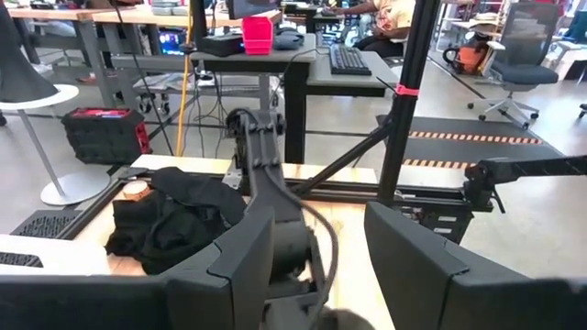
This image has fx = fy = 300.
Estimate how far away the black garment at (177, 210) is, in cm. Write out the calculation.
Physical size ≈ 25.7 cm
Edges: (116, 255), (219, 181)
Size in the image = √((219 - 116)² + (255 - 181)²) = 127 px
Depth = focal length × physical size / size in the image = 300 × 25.7 / 127 = 60.7 cm
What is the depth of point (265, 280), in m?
0.092
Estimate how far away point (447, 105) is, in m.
3.543
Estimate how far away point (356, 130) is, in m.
2.868
